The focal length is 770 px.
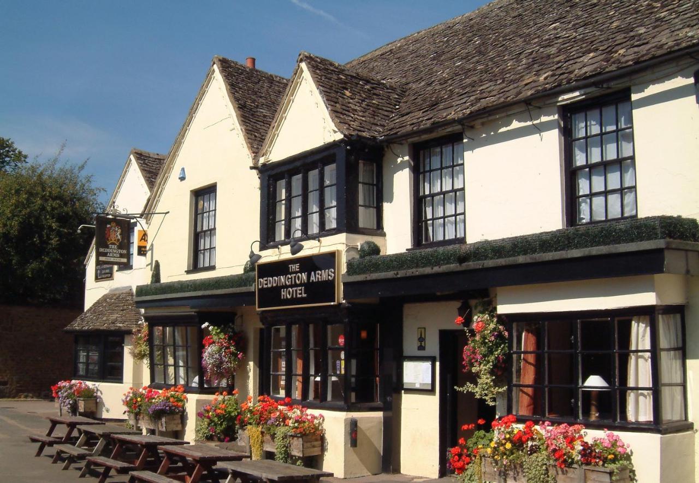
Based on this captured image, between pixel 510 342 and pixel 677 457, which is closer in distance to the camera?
pixel 677 457

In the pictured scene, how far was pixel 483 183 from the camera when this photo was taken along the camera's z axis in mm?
11211

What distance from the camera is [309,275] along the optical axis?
13.1m

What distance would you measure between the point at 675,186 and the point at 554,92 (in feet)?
7.01

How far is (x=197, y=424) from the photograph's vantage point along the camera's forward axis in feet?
51.0

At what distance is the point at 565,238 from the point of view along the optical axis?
363 inches

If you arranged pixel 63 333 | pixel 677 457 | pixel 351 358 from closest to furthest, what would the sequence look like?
pixel 677 457 → pixel 351 358 → pixel 63 333

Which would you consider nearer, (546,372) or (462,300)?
(546,372)

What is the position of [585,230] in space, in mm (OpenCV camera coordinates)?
(2778, -125, 9031)

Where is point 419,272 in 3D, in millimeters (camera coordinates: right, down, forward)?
(1019, 448, 11156)

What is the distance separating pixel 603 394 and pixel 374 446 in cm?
447

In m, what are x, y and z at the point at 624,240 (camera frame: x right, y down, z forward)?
(3.08, -0.01, 8.61)

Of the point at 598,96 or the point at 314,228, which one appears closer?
the point at 598,96

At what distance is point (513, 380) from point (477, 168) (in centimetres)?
320

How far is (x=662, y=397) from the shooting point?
8.45 meters

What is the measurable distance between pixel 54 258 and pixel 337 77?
18267 millimetres

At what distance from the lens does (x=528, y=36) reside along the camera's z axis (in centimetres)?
1296

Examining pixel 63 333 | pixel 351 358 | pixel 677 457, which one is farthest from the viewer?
pixel 63 333

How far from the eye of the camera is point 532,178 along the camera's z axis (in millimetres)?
10508

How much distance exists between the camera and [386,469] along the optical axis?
12.4 meters

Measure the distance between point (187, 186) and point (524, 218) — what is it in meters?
9.64

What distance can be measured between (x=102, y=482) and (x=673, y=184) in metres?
9.20

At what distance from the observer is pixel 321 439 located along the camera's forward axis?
1247 cm
